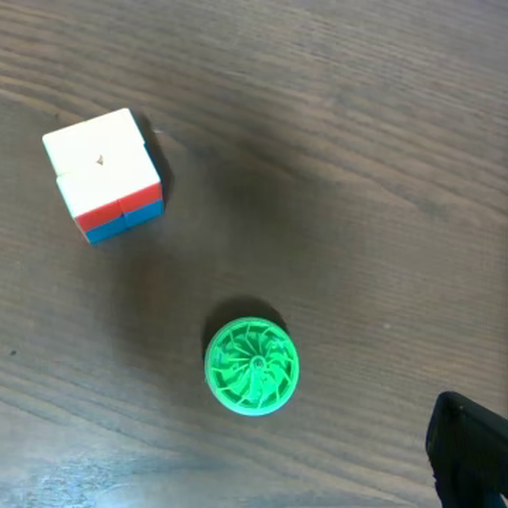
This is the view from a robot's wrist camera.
sideways offset the colourful cube at (107, 178) vs gripper
Report lengths in cm.
left 4.9
How far ahead, along the approach direction, is the colourful cube at (107, 178) from the gripper fingers? Report lengths in cm. Leave out the unit.
15.9
